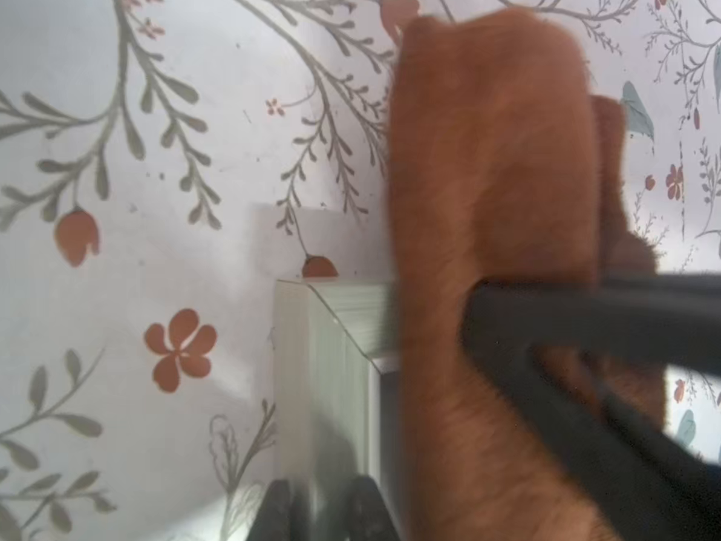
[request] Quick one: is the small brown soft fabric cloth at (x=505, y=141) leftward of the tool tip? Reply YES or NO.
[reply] NO
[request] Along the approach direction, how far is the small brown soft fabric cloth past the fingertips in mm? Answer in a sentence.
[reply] Moving straight along its axis, the tool tip reaches the level of the small brown soft fabric cloth after 32 mm.
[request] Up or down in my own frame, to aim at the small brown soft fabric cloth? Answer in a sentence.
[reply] In the camera picture, the jaws need to travel toward the small brown soft fabric cloth by going up.
